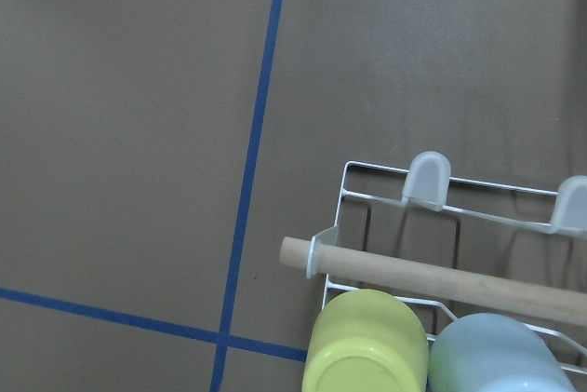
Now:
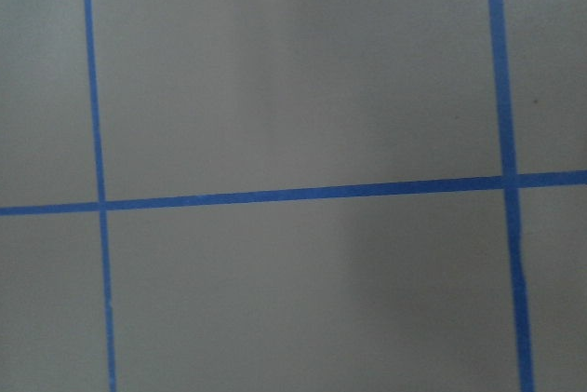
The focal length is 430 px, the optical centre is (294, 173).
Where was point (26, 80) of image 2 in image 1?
out of view
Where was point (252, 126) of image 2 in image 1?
[32, 229]
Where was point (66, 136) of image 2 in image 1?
out of view
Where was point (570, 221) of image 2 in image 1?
[257, 383]
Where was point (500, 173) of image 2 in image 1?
[217, 330]
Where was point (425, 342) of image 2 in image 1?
out of view
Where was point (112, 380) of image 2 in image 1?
out of view
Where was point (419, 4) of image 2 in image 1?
[192, 168]
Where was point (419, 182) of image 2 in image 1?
[156, 320]
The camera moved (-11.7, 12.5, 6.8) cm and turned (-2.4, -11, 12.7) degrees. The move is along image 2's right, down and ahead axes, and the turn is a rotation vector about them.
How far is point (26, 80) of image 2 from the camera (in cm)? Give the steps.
Same point in image 1: out of view, so can't triangulate
Estimated depth ≈ 50.2 cm
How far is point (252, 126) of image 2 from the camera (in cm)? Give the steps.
Same point in image 1: (32, 229)
Lens distortion: small
Corrected for the turn = (32, 229) rotated by (2.4, 11, -12.7) degrees = (150, 249)
Disparity in y = 249 - 126 = 123 px
Pixels from centre = 249 - 173 = 76 px
Depth = (focal length × move down - pixels from centre × move ahead) / disparity = (430 × 12.5 - 76 × 6.8) / 123 = (5375 - 516.8) / 123 = 4858.2 / 123 = 39.5 cm
